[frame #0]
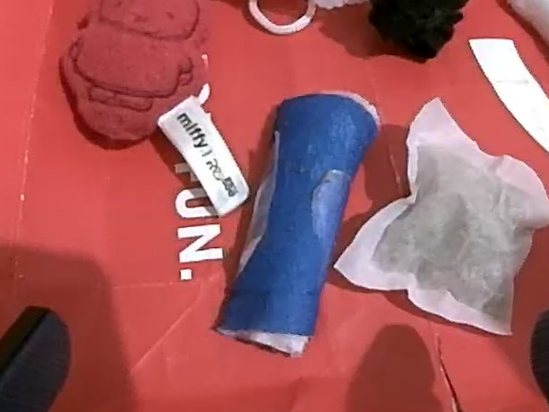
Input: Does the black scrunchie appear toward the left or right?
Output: right
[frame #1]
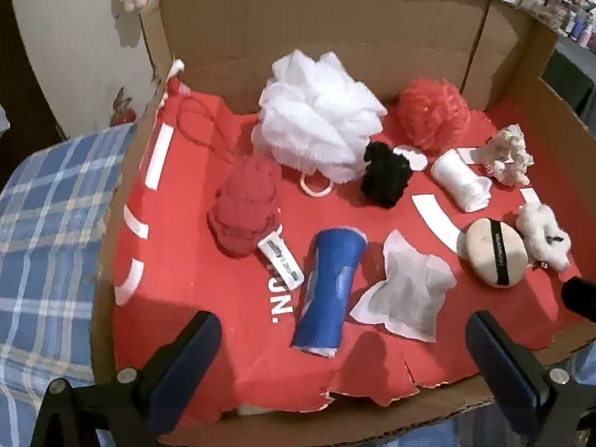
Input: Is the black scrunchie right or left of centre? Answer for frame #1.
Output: right
